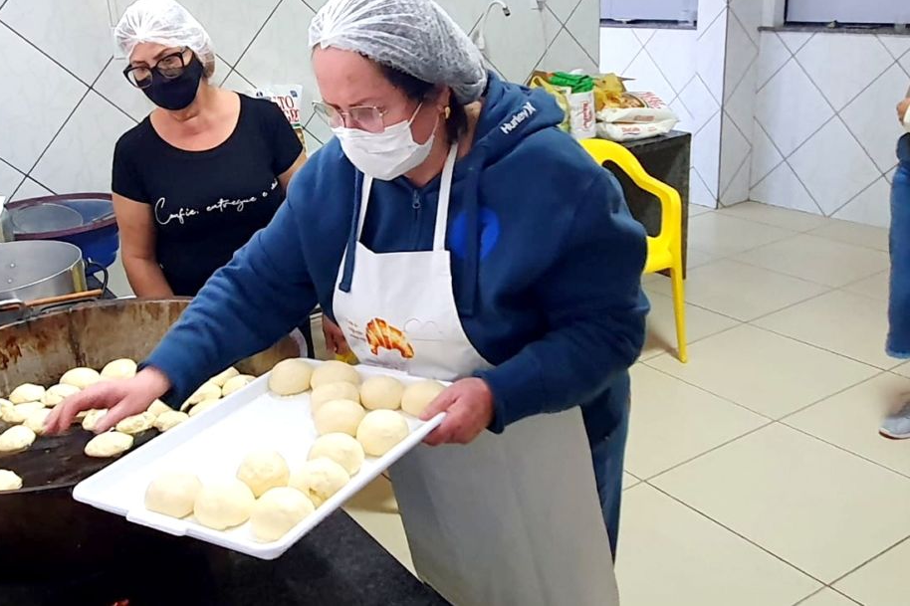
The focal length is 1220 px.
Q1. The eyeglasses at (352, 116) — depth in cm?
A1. 153 cm.

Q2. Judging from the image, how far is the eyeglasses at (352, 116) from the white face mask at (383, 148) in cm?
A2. 6 cm.

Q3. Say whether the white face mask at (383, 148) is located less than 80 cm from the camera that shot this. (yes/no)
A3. No.

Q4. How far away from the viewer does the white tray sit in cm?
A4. 145 cm.

